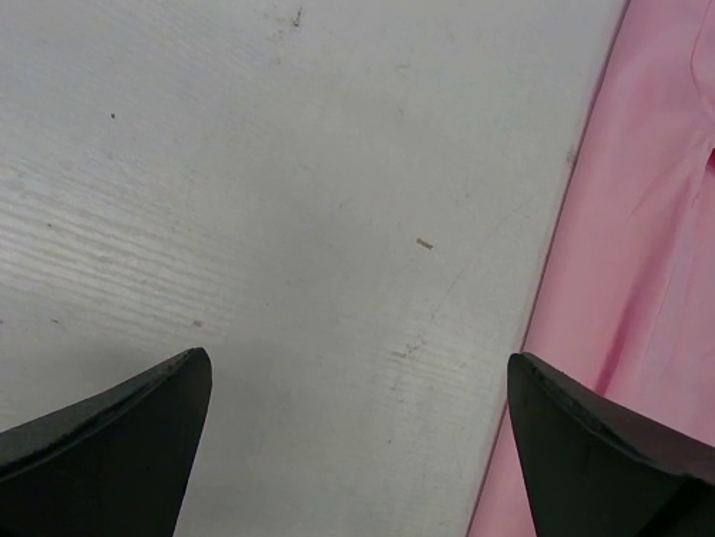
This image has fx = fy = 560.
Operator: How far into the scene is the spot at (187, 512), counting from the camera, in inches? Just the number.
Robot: 9.1
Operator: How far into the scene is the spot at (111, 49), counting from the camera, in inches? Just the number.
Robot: 9.0
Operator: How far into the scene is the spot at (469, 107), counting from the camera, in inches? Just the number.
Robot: 12.3
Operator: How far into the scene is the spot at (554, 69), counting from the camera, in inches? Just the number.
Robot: 13.6
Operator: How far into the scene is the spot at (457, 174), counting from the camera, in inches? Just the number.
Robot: 12.1
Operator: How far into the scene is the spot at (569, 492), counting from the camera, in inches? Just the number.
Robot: 3.9
